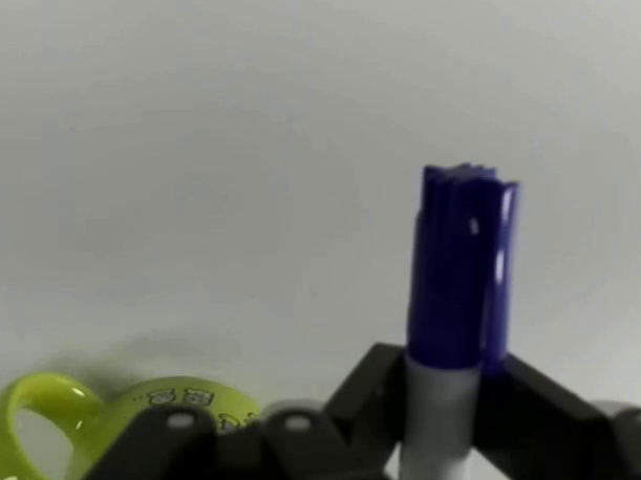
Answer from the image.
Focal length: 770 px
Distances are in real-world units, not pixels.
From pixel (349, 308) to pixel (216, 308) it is 1.9 inches.
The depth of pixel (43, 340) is 10.7 inches.
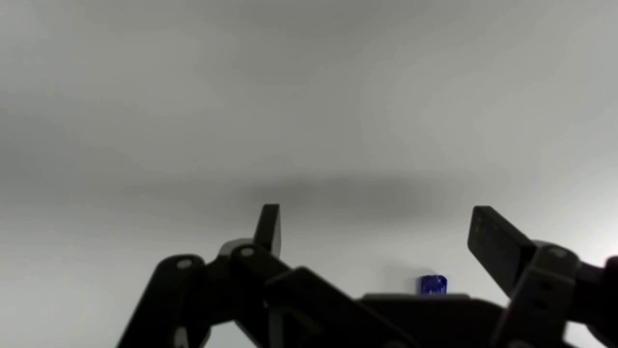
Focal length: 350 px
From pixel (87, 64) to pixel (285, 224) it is 5.6 inches.
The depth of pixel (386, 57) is 7.9 inches.
